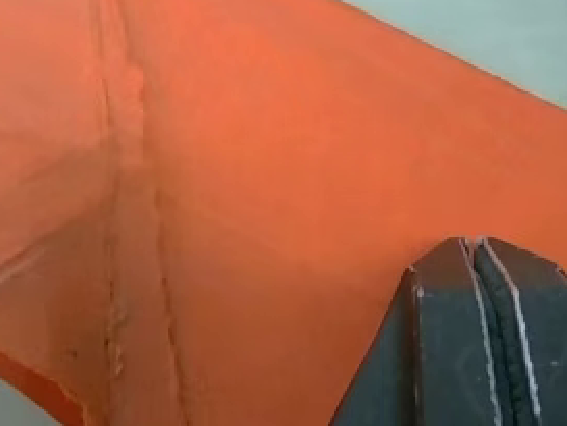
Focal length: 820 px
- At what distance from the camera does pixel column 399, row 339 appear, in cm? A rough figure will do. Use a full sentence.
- Pixel column 399, row 339 sits 7 cm from the camera.
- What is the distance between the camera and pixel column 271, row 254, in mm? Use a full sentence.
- From the lens, pixel column 271, row 254 is about 102 mm away.
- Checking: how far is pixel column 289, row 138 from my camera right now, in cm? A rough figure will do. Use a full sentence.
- The distance from the camera to pixel column 289, row 138 is 11 cm.
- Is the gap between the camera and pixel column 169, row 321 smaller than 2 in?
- no
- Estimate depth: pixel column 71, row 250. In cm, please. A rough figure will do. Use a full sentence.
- Seen from the camera, pixel column 71, row 250 lies at a depth of 10 cm.
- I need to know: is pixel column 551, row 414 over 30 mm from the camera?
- yes
